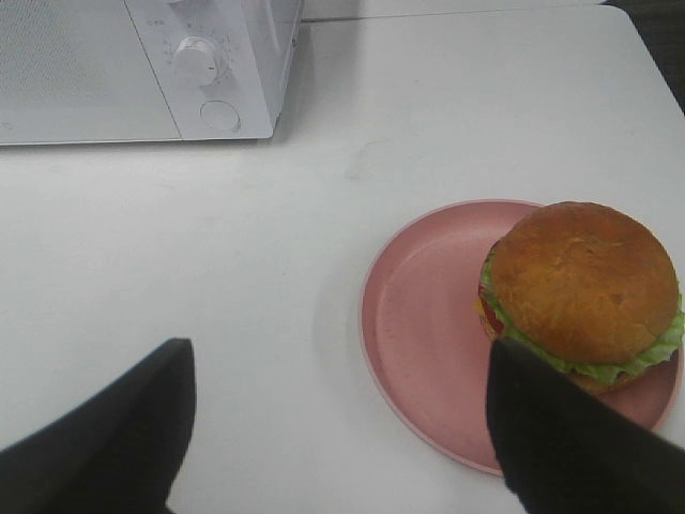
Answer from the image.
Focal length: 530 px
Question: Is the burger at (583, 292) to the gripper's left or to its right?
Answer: right

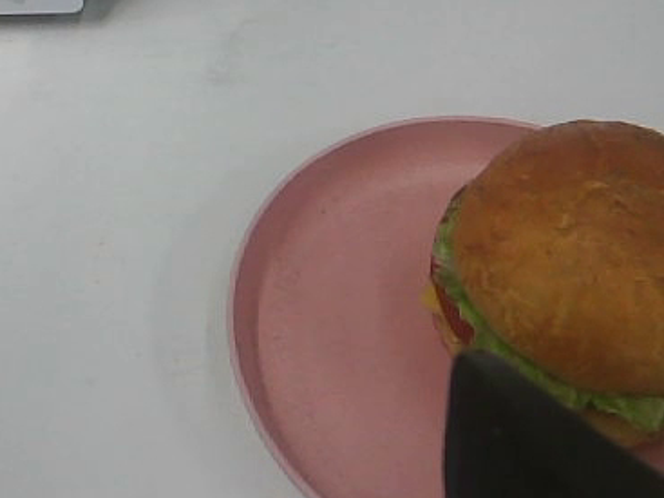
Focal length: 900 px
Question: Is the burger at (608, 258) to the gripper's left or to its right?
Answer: right

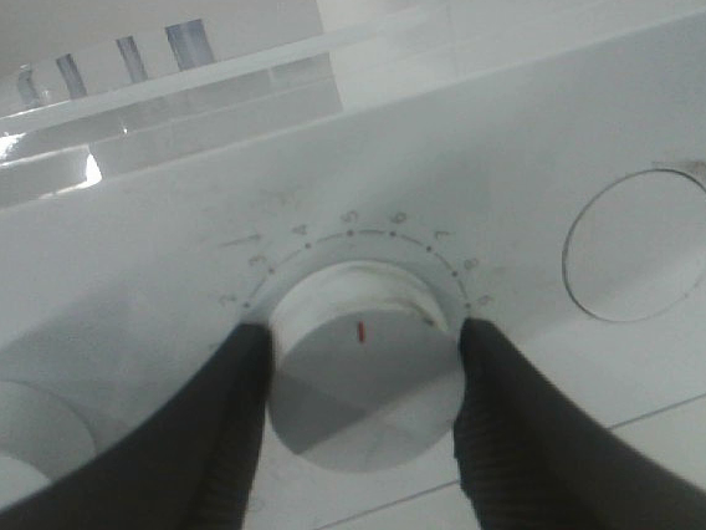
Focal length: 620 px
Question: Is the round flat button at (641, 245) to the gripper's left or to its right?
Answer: right

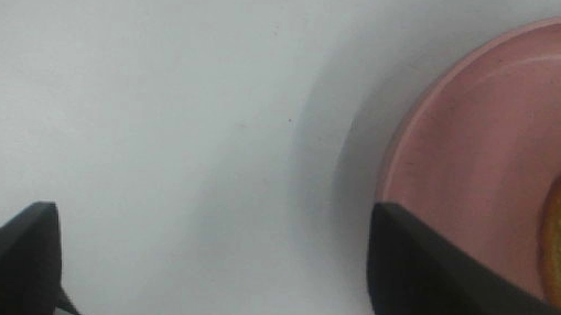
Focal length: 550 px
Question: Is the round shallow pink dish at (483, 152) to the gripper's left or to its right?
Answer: right

